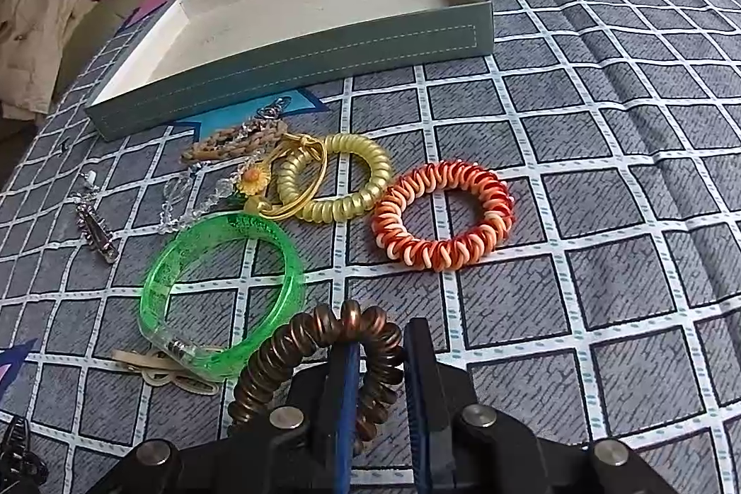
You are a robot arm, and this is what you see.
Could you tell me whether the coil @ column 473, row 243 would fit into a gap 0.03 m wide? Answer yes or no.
No.
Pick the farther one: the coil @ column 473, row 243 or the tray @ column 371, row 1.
The tray.
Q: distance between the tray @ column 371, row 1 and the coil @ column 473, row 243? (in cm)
About 25.6 cm.
